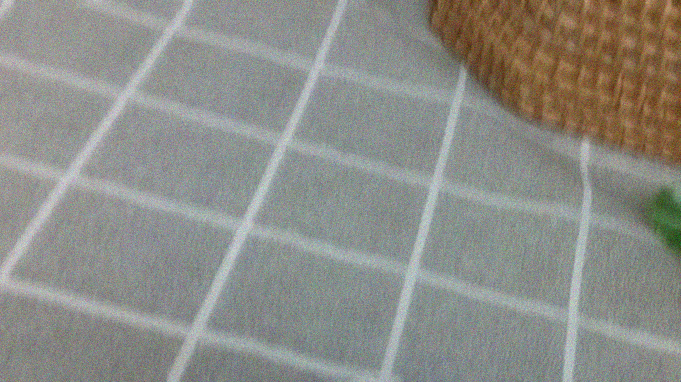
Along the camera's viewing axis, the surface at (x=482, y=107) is 332 millimeters out.
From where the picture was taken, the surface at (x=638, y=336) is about 266 millimeters away.
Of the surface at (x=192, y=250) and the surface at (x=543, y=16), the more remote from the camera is the surface at (x=543, y=16).
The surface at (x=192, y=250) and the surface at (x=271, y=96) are 73 millimeters apart.
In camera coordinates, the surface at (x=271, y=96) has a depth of 316 millimeters.
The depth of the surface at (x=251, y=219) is 275 millimeters.
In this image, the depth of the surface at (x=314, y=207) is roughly 283 millimeters.
